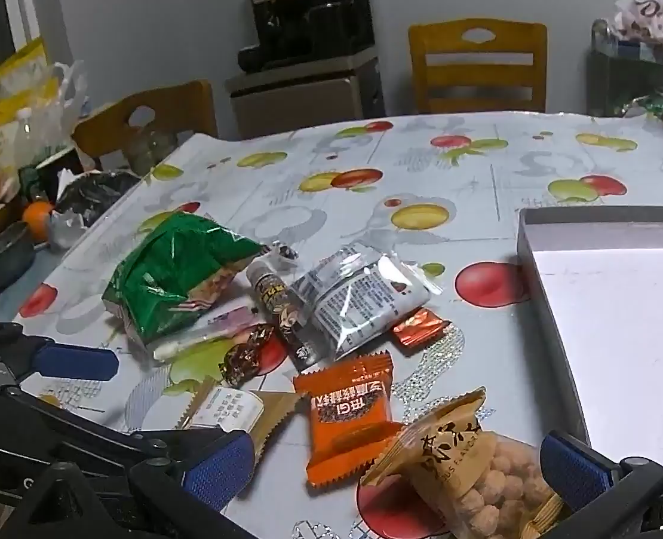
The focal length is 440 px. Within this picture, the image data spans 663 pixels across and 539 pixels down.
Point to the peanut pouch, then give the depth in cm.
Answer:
(476,483), 15.1 cm

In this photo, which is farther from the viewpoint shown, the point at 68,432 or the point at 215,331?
the point at 215,331

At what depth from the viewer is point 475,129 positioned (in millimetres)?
623

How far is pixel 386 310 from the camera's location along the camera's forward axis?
27.2 centimetres

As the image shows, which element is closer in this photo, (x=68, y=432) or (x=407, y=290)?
(x=68, y=432)

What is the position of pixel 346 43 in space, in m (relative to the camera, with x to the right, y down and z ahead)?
(0.023, -0.730, 1.315)

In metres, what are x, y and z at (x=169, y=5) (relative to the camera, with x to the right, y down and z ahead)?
(-0.651, -1.021, 1.423)

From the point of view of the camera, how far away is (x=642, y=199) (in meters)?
0.373

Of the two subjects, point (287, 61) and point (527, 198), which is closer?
point (527, 198)

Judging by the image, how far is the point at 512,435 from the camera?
20.0 centimetres

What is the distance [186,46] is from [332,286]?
5.508 ft

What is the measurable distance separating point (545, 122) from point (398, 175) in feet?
0.966

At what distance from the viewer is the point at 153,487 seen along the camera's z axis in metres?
0.074

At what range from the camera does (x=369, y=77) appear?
1328mm

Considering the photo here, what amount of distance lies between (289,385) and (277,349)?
0.121 feet

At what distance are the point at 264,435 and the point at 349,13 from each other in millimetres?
1436

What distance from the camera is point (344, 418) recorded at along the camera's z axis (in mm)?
210

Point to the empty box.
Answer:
[533, 241]

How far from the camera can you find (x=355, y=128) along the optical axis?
2.380 feet
